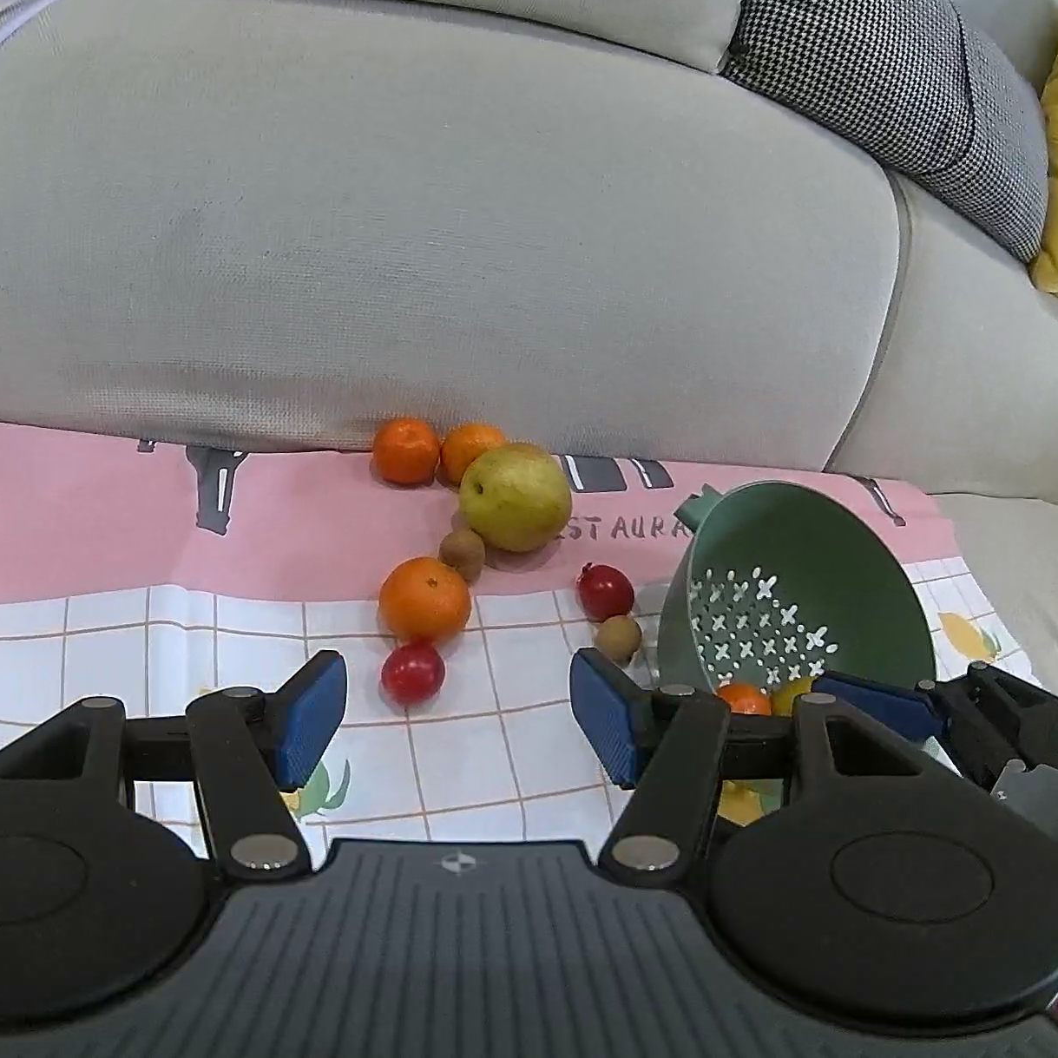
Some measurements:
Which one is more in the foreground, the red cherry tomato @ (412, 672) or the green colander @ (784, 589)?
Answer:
the red cherry tomato
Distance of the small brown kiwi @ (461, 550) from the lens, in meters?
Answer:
0.358 m
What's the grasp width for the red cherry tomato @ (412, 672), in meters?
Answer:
0.032 m
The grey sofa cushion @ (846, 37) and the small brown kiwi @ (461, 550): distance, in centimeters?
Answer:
50.5 cm
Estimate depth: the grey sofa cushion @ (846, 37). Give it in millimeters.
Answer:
345 mm
